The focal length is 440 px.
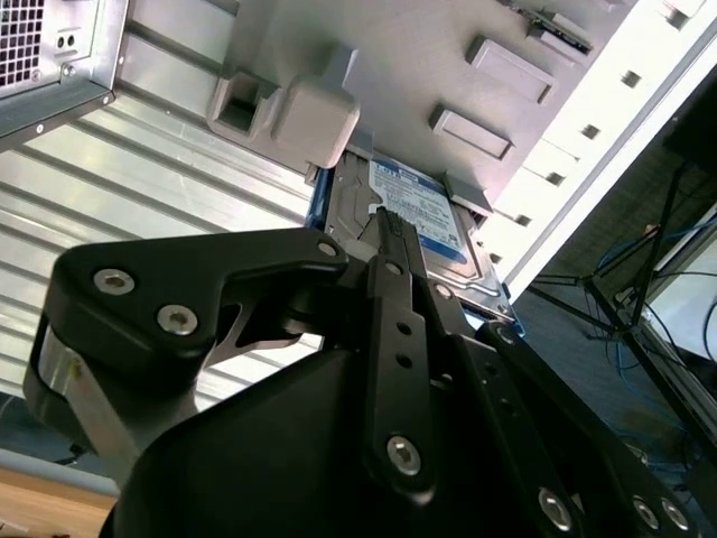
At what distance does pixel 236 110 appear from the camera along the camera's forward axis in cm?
28.3

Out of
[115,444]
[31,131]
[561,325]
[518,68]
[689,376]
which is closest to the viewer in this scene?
[115,444]

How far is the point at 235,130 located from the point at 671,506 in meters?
0.269

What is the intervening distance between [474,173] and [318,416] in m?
0.284

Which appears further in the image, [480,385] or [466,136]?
[466,136]

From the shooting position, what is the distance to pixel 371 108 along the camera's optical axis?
0.302 metres

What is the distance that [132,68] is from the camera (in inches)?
11.71

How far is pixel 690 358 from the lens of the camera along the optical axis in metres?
1.393

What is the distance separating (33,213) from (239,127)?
0.212 meters

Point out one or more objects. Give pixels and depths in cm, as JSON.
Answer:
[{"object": "disk", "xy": [420, 214], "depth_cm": 25.4}]

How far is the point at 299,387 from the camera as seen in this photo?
7.6 centimetres

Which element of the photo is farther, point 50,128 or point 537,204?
point 537,204

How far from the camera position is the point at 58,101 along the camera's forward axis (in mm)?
253

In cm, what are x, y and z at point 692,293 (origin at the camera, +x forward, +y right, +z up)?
(120.1, 92.0, -7.3)

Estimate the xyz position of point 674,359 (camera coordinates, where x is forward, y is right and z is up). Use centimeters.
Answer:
(100.1, 72.5, -21.2)

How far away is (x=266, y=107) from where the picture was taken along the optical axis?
26.8 cm

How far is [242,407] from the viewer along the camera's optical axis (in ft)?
0.223

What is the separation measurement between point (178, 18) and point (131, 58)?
0.143ft
